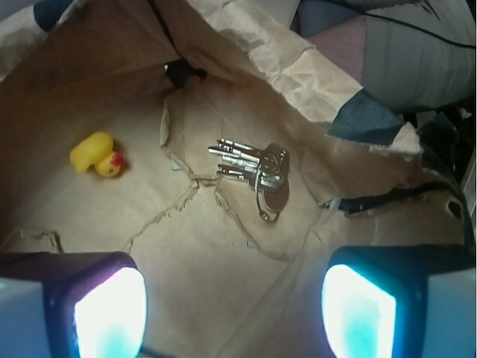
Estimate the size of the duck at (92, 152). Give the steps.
True size ≈ 2.8 cm
Opposite edges: (85, 138), (106, 176)
Size in the image = √((106 − 85)² + (176 − 138)²) = 43 px
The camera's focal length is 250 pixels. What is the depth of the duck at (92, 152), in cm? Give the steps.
Depth = focal length × true size ÷ size in the image = 250 × 2.8 ÷ 43 = 16.3 cm
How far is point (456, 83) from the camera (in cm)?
35.2
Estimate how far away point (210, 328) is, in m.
0.155
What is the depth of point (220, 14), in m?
0.088
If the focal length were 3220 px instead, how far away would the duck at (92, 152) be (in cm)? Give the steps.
Depth = focal length × true size ÷ size in the image = 3220 × 2.8 ÷ 43 = 209.7 cm
